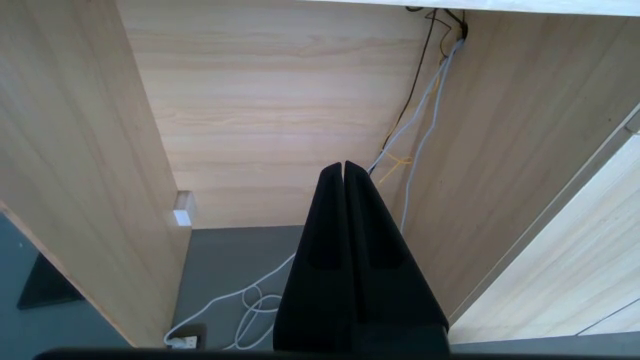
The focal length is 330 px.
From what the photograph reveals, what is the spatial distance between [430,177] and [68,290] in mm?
1086

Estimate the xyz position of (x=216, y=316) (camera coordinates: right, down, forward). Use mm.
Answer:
(-304, 391, 1005)

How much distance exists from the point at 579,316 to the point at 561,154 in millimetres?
558

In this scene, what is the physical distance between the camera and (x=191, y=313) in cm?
100.5

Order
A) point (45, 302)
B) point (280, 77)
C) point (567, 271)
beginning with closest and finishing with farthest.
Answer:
point (567, 271), point (280, 77), point (45, 302)

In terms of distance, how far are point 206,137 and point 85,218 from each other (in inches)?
15.73

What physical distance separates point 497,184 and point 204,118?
0.704m

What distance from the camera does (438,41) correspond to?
2.512 feet

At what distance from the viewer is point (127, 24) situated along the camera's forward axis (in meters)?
0.695

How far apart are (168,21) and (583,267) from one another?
97.4cm

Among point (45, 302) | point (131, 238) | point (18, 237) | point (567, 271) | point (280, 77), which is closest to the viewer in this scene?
point (567, 271)

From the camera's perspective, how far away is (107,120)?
64.0 cm

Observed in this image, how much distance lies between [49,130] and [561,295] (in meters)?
1.011

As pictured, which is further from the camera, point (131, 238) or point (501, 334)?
point (501, 334)

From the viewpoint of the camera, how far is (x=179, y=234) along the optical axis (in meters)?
1.054

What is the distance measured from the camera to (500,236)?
638 millimetres

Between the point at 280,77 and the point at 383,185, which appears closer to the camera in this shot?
the point at 280,77

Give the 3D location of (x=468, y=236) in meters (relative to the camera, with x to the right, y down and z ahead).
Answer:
(0.332, 0.110, 0.733)

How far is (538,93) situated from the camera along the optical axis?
539 millimetres

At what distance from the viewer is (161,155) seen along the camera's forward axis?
2.959 feet

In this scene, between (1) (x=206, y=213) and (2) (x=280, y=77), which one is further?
(1) (x=206, y=213)

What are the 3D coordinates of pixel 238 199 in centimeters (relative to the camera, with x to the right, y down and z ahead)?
(-26.3, 4.4, 110.9)

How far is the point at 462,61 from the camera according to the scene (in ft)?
2.409
